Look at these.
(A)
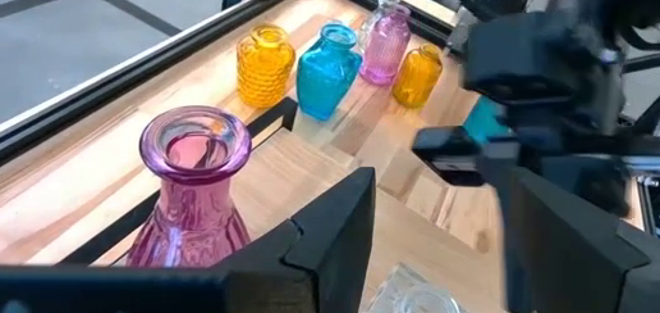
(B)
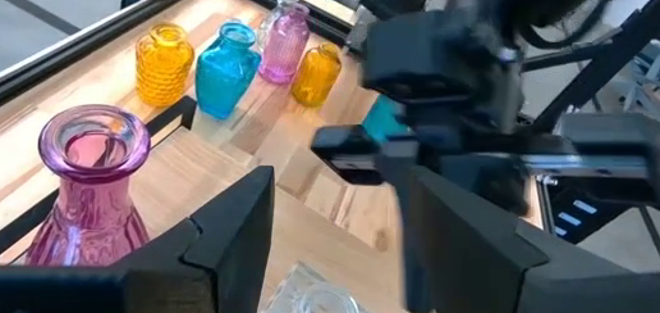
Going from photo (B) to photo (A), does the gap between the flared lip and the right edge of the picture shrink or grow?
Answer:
Shrink.
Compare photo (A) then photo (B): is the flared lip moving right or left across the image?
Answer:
Left.
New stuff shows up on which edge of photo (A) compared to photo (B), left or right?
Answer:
Left.
